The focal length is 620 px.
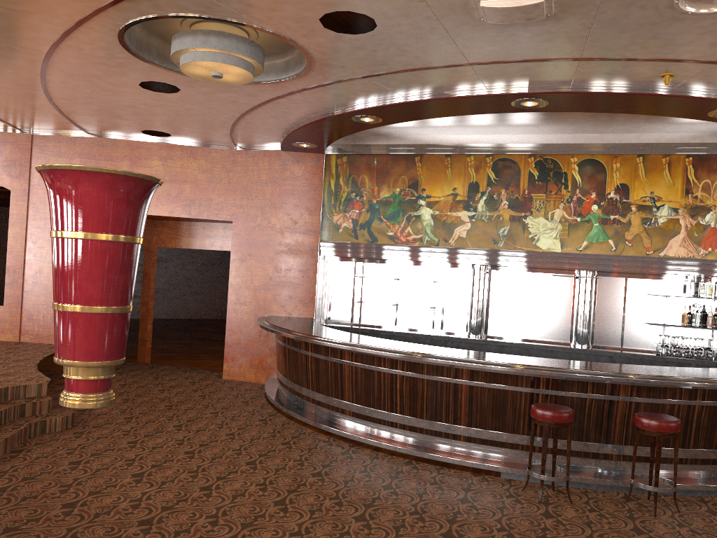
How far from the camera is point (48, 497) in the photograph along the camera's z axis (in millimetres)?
4481

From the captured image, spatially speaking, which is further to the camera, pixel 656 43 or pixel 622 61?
pixel 622 61

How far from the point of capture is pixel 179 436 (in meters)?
6.30

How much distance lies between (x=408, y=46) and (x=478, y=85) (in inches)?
45.2

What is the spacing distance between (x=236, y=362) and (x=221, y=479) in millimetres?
4560

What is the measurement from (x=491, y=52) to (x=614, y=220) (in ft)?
13.4

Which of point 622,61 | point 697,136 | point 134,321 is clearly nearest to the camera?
point 622,61

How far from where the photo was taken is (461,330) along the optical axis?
9000 mm

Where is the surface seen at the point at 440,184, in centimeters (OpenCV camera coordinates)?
(117, -134, 892)

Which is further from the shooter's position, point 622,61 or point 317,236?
point 317,236

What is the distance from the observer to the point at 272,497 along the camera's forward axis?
4.76 metres

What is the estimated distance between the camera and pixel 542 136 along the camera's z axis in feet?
27.6

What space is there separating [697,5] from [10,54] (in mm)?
5767

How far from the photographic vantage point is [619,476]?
555 cm

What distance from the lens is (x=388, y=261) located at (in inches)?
368

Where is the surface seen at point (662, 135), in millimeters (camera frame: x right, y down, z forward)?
(3892, -1821, 7961)

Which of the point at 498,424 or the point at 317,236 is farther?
the point at 317,236

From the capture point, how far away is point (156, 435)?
627 centimetres

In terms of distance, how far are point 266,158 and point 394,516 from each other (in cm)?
631

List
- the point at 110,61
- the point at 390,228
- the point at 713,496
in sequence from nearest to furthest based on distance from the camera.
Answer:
the point at 713,496, the point at 110,61, the point at 390,228

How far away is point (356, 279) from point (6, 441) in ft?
17.4

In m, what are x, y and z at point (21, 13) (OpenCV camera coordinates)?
(-2.62, -2.05, 4.83)

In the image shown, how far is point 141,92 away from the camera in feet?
22.5
